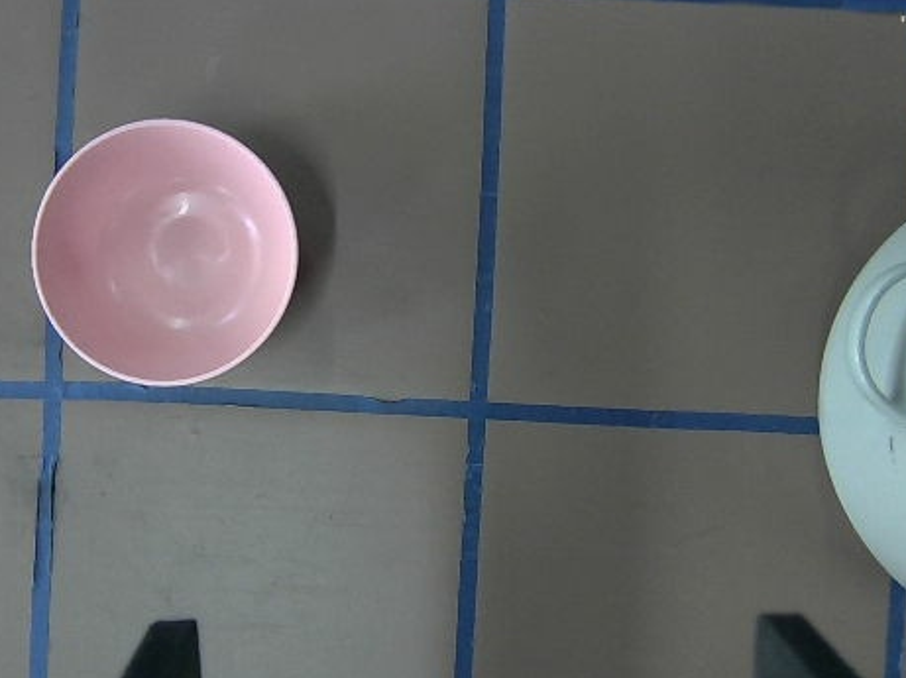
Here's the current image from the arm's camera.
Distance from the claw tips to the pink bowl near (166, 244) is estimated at 39 centimeters.
